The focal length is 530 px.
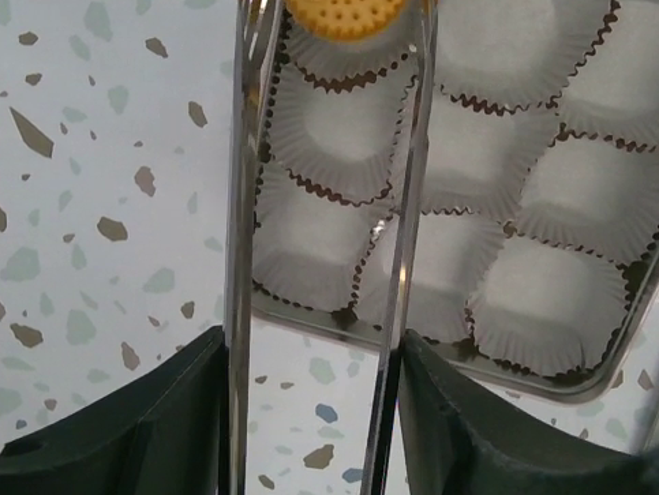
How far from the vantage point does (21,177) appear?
1.023 feet

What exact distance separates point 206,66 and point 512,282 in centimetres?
19.4

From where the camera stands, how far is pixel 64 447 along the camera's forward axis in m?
0.07

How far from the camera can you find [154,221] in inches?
12.10

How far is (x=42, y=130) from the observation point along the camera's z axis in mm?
299

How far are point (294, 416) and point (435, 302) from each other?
126 millimetres

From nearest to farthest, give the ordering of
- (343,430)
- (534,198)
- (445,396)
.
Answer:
(445,396) → (534,198) → (343,430)

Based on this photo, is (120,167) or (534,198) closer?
(534,198)

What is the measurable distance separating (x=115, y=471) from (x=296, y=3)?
0.17 m

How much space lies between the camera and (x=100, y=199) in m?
0.31

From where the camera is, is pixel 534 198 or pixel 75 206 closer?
pixel 534 198

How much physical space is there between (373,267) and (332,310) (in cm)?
3.4

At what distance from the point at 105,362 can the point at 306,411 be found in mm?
136

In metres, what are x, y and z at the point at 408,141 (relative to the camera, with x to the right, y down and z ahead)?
(0.036, -0.048, 0.239)

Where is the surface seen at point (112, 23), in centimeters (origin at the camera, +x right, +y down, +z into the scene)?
(-11.0, -11.4, 27.1)

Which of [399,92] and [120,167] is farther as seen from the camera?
[120,167]

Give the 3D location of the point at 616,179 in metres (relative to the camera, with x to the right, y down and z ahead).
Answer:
(0.137, -0.033, 0.249)

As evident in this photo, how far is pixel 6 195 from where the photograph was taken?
12.50 inches

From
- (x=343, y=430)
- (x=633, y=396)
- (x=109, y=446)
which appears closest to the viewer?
(x=109, y=446)

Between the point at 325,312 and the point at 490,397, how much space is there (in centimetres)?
18.5

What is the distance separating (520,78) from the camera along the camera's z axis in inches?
9.37

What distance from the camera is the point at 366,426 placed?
0.33 meters

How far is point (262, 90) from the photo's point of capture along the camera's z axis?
236 millimetres
